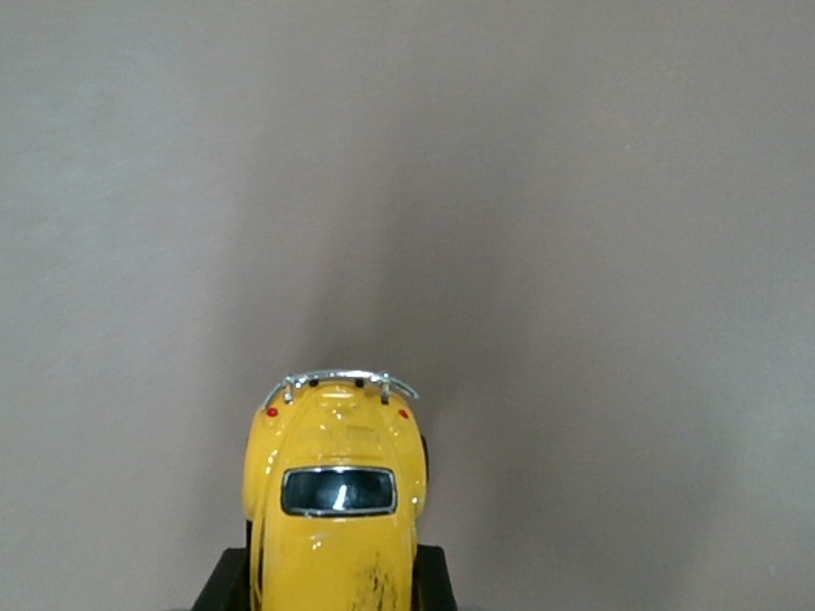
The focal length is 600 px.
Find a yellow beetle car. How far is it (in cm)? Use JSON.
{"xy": [335, 466], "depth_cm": 13.7}
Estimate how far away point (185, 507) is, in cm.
25.5
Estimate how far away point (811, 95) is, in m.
0.277
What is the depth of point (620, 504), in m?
0.299
